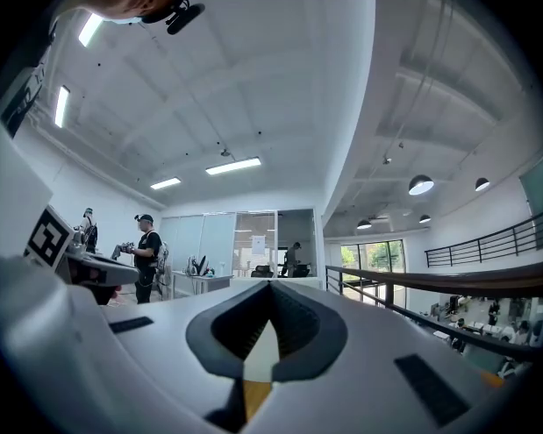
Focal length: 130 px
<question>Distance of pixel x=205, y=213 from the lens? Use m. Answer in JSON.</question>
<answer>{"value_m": 3.54}</answer>
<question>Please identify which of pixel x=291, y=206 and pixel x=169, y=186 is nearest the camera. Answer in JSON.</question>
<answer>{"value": "pixel x=291, y=206"}</answer>
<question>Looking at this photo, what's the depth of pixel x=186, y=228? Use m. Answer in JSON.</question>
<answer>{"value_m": 3.55}</answer>
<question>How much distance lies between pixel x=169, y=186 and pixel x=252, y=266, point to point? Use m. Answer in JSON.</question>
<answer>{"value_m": 4.06}</answer>
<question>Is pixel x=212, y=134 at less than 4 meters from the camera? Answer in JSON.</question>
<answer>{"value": true}</answer>
